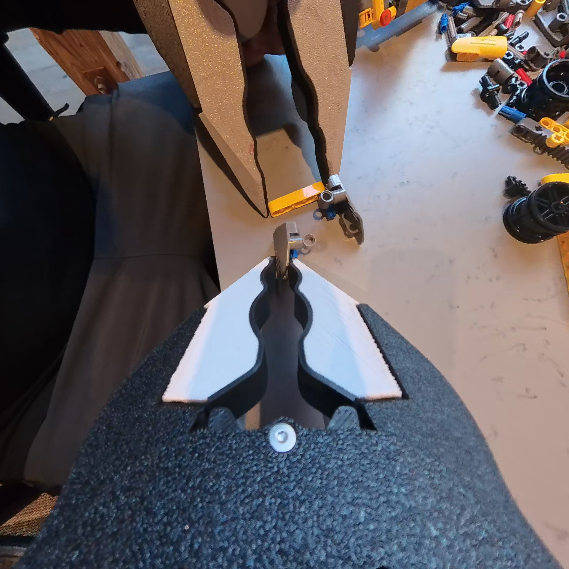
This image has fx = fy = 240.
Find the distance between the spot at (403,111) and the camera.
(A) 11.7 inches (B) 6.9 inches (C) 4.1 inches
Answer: (B)
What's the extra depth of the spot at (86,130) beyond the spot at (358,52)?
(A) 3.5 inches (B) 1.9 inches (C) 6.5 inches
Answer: (A)
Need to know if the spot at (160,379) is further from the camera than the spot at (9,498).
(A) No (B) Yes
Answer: (A)
